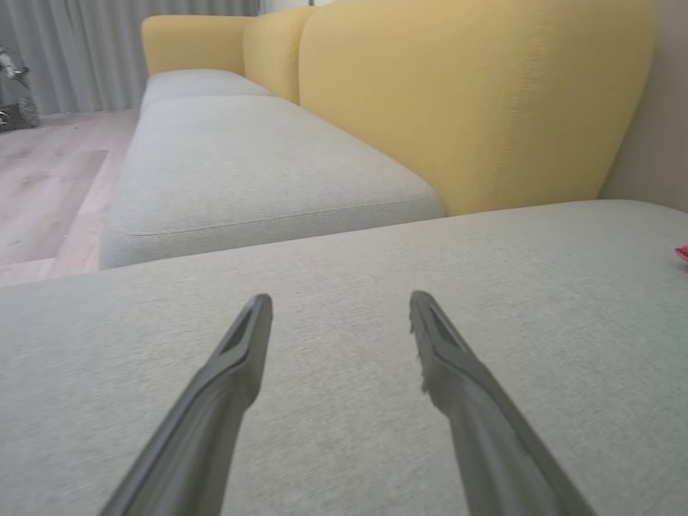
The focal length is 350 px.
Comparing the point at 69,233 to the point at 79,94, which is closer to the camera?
the point at 69,233

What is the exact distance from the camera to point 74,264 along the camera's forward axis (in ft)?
3.184

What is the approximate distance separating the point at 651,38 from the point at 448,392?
76.2 cm

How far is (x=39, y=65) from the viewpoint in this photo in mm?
2621

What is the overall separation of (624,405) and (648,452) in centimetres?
2.8

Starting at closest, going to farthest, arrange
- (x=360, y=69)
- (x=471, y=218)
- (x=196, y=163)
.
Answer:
(x=471, y=218) → (x=196, y=163) → (x=360, y=69)

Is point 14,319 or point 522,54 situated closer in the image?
point 14,319

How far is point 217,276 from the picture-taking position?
0.307 meters

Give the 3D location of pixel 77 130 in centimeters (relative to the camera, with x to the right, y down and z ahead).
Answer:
(-181.5, -87.5, 233.5)

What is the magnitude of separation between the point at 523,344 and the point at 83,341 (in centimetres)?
29.9

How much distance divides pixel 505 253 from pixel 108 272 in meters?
0.378

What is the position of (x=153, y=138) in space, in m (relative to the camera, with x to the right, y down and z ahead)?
(-0.431, -0.270, 0.787)

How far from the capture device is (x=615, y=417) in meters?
0.190

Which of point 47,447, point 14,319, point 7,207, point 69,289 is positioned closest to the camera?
point 47,447

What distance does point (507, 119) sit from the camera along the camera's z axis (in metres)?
0.550

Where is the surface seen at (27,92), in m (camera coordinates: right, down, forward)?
(-2.255, -1.188, 2.401)

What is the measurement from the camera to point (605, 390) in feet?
0.674

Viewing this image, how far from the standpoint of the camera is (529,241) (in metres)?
0.376

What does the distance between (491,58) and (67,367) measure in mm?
645

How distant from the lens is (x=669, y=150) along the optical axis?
0.595 meters

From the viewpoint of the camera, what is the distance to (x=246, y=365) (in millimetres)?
79

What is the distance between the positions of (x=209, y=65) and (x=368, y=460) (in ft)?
9.059

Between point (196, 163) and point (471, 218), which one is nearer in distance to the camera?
point (471, 218)
